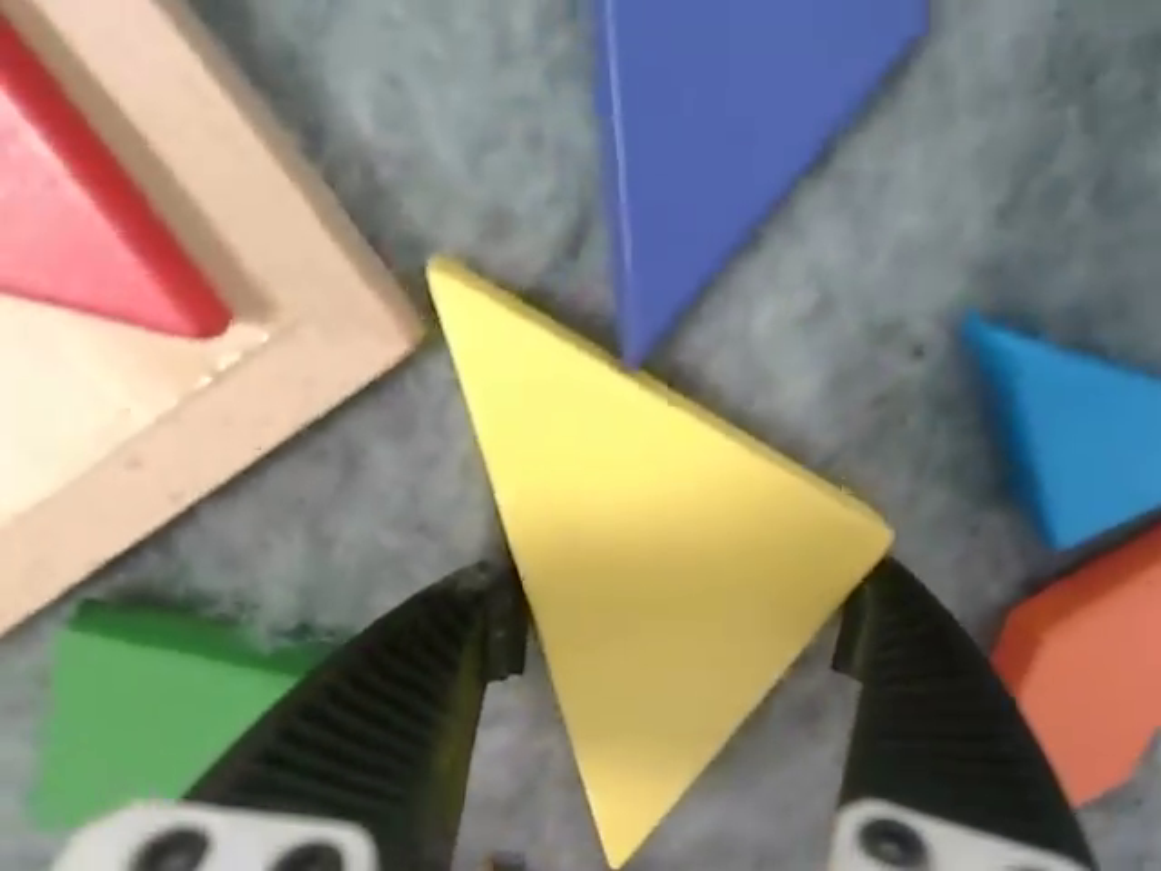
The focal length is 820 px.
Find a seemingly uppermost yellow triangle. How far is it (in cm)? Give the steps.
Pixel: (686, 557)
Endpoints: (518, 566), (812, 475)
Apparent span = sqrt((812 - 518)**2 + (566 - 475)**2) = 308 px
Real span ~ 4.0 cm
Depth = focal length * real span / apparent span = 820 * 4.0 / 308 = 10.6 cm
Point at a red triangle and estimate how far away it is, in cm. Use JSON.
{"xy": [86, 245], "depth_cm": 8.6}
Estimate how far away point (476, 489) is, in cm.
11.1
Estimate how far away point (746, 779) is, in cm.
13.3
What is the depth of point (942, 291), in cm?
10.7
